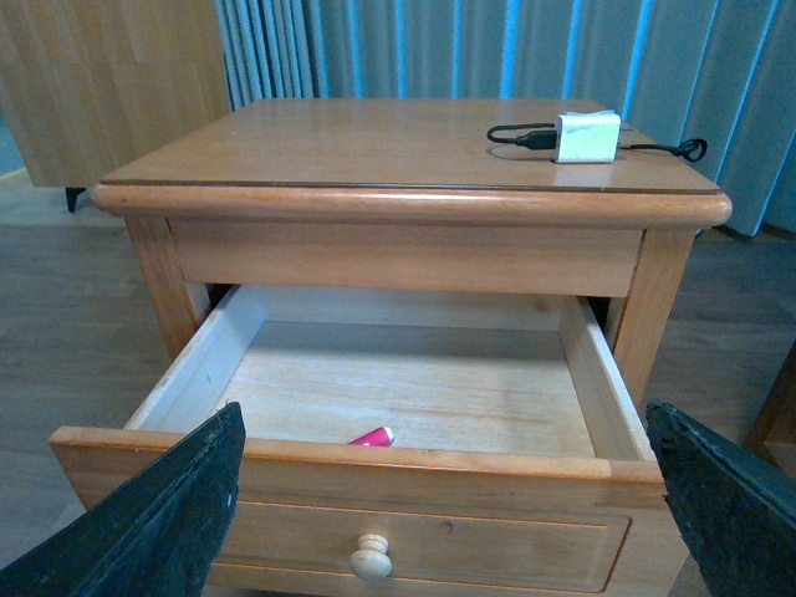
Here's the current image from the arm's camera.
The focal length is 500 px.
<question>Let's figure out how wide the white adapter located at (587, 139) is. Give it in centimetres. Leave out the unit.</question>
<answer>5</answer>
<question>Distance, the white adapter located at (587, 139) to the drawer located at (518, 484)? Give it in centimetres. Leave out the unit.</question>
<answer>28</answer>
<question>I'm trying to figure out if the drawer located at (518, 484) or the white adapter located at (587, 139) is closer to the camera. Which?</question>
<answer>drawer</answer>
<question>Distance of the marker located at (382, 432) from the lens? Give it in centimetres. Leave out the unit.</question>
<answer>40</answer>
